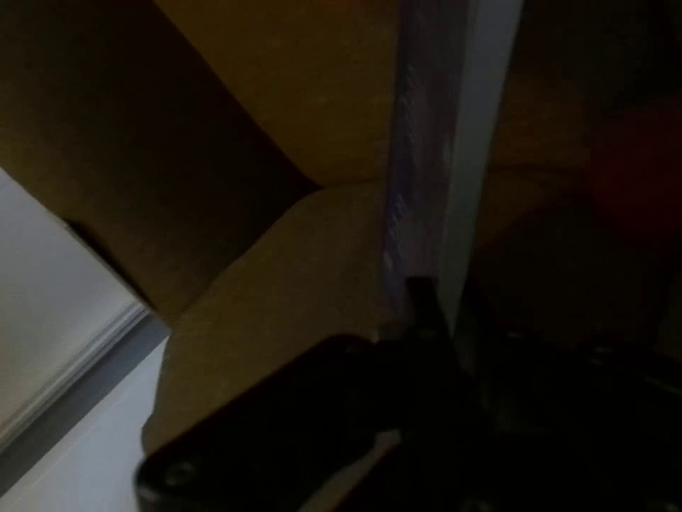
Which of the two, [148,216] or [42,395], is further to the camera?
[42,395]

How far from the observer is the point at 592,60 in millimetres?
289

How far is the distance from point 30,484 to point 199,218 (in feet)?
3.866

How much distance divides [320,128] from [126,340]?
1789 millimetres

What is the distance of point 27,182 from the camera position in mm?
676

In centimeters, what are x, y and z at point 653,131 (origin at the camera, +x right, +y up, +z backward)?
(14.5, 5.8, -24.2)

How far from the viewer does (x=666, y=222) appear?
10.05 inches

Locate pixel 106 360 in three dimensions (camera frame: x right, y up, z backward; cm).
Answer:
(-91.8, -40.8, -204.1)

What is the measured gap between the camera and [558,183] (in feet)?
1.139

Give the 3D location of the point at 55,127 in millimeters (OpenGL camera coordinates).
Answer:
(-348, 156, -638)

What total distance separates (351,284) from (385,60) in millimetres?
186

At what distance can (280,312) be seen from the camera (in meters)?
0.504

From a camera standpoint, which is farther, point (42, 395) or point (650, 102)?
point (42, 395)

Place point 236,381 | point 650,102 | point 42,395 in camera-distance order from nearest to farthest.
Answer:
point 650,102 < point 236,381 < point 42,395

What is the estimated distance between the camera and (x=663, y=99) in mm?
246

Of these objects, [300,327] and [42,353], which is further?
[42,353]

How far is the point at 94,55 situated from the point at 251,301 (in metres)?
0.373

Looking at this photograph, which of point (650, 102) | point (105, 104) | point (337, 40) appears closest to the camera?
point (650, 102)

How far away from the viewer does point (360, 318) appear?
1.374 feet

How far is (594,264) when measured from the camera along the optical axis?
0.312 metres

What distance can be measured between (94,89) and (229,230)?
245 mm

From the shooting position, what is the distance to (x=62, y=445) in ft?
4.835

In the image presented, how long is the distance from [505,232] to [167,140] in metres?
0.508
